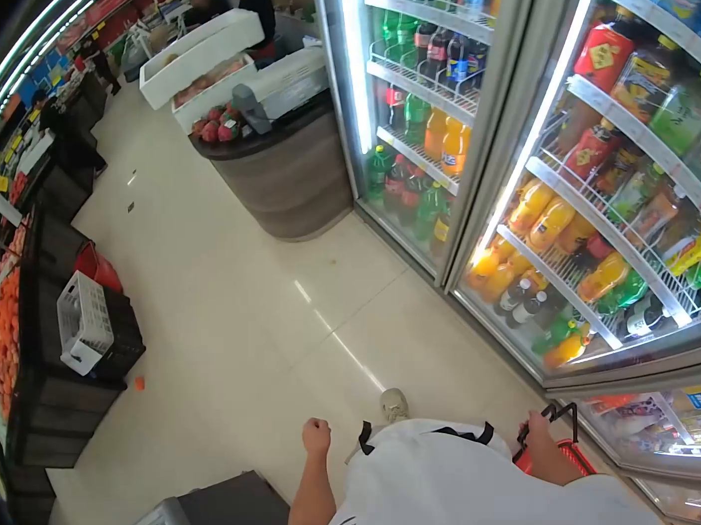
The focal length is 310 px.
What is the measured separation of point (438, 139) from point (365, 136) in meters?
0.362

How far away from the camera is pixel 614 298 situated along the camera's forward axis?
699mm

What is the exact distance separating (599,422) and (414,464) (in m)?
1.273

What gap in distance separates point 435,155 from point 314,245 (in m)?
0.891

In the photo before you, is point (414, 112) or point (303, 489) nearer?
point (303, 489)

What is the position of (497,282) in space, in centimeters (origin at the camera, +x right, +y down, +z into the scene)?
(57.2, 7.7, 110.1)

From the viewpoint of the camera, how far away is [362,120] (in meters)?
1.165

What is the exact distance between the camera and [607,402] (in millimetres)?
850

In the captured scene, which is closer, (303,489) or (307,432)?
(303,489)

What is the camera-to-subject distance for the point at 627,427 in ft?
2.618

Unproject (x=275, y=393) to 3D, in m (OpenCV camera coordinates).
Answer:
(-0.403, 0.651, 1.426)

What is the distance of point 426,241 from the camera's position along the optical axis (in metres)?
1.364

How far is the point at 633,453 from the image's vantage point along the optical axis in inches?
26.99

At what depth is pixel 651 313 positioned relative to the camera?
605mm

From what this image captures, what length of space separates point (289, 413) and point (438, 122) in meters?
1.502

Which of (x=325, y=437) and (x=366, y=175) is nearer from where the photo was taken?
(x=325, y=437)

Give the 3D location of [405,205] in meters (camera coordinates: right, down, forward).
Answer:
(0.245, -0.262, 1.370)

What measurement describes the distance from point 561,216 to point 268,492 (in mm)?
1779

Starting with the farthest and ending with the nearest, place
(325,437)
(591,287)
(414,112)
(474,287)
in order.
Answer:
(474,287) → (414,112) → (591,287) → (325,437)

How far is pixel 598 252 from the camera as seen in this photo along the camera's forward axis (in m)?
0.769

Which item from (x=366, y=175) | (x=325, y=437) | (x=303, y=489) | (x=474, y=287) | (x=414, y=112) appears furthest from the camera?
(x=366, y=175)

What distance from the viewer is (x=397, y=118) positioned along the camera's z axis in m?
1.161

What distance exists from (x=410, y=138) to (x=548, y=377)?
1.172 meters
